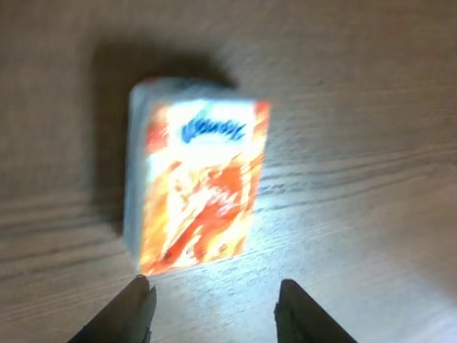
**Question:** Teleop check: in the wrist view, should I jog up or down to line up with the crinkly orange-white packet, and how far? Use cm. Answer in a sentence.
**Answer:** In the wrist view, the vertical jog that puts the tool tip in line with the crinkly orange-white packet is 3.3 centimetres up.

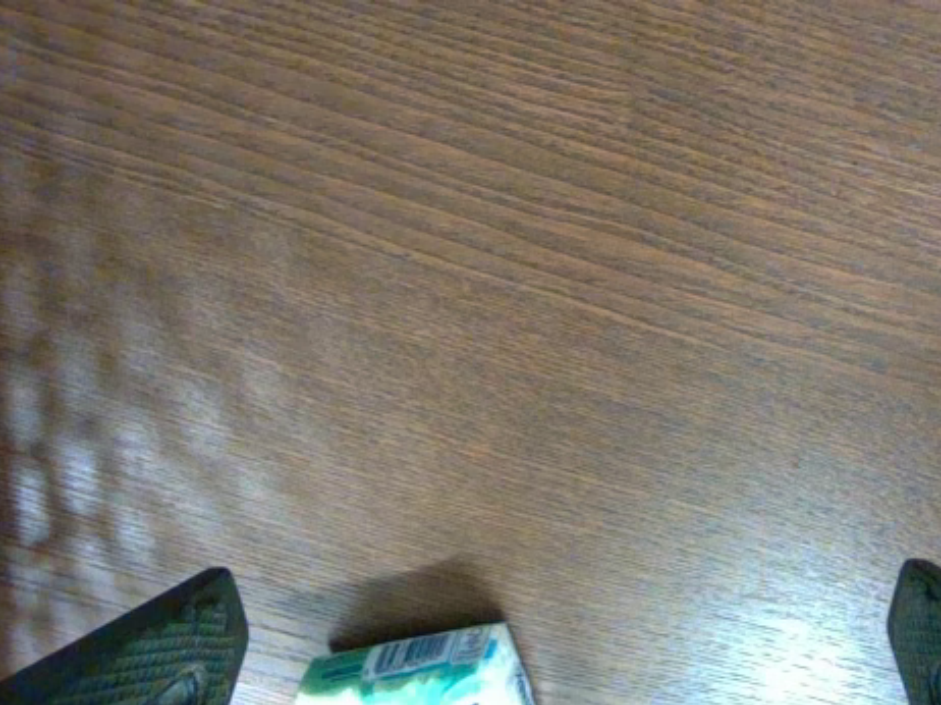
**Question:** Teleop check: in the wrist view, should I jog up or down to line up with the green tissue pack, and how far? Use cm. Answer in a sentence.
**Answer:** In the wrist view, the vertical jog that puts the tool tip in line with the green tissue pack is 11.1 centimetres down.

